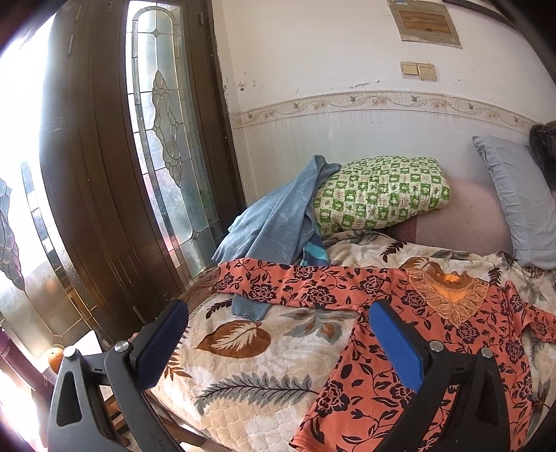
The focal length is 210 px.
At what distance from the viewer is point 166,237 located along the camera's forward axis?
88.0cm

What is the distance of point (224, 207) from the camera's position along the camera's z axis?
1.183m

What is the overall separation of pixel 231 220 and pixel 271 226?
0.642 m

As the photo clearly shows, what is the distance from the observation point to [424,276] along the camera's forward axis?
18.84 inches

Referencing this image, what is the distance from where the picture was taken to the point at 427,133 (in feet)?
2.282

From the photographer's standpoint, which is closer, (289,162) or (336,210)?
(336,210)

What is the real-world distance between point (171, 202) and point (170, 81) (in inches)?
24.00

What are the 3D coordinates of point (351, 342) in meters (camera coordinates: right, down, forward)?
(0.145, 0.202, 0.366)

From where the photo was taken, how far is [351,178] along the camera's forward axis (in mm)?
712

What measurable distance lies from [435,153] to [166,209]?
4.127 feet

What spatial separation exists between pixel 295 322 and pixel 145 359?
16.70 inches

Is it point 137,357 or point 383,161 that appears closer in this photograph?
point 137,357

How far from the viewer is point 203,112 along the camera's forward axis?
926 millimetres

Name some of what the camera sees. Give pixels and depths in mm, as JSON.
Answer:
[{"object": "leaf-patterned bedspread", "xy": [243, 368], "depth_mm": 356}, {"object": "blue-grey garment", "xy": [278, 222], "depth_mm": 666}]

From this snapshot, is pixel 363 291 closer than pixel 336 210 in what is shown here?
Yes

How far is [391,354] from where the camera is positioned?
0.080m

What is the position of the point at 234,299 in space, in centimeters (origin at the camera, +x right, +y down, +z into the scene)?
(-10.8, 15.2, 51.8)

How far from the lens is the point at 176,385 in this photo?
32.6 cm
